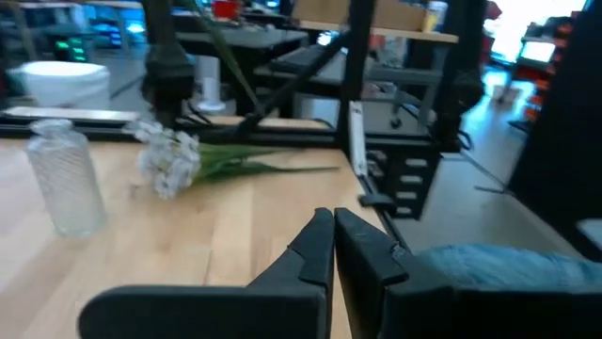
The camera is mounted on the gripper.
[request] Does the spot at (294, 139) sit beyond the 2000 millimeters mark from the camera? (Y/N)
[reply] N
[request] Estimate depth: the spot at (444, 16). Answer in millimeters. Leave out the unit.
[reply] 2590
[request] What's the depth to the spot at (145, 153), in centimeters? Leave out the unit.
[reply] 43.7
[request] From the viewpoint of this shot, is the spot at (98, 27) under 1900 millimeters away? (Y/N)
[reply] N
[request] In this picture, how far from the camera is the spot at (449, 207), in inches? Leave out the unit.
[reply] 82.3
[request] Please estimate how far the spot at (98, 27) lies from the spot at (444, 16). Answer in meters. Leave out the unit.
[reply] 4.729
